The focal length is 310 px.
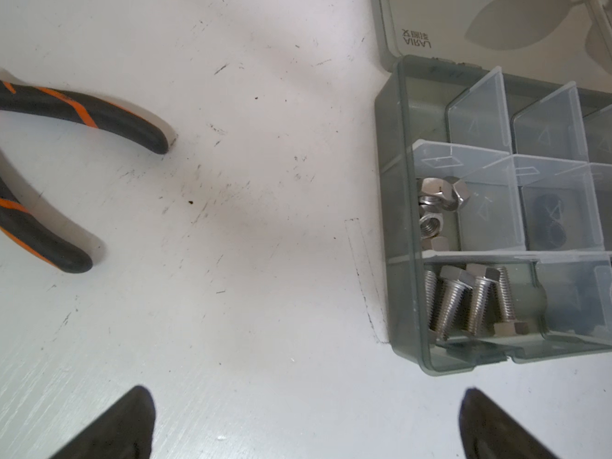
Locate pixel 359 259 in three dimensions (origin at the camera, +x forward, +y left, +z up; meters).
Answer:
(0.231, -0.040, -0.021)

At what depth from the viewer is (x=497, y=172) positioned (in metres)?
0.22

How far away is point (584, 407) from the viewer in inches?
10.22

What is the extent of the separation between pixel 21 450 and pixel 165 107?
201mm

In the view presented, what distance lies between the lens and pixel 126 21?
21.7 cm

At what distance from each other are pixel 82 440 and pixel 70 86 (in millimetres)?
209

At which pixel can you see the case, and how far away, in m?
[388, 242], 0.228 m

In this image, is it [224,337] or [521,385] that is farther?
[521,385]

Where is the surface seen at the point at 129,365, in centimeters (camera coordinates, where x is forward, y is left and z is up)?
(18.2, 10.4, -7.5)

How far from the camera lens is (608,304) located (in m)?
0.21

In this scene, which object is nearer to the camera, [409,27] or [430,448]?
[430,448]

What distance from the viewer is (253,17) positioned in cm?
24.3

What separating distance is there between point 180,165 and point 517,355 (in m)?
0.25

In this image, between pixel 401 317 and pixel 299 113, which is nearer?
pixel 401 317

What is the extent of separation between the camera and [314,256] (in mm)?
222

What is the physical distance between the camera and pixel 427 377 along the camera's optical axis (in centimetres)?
22.8

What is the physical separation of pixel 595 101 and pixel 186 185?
35.2cm

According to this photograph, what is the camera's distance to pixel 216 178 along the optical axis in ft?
0.70
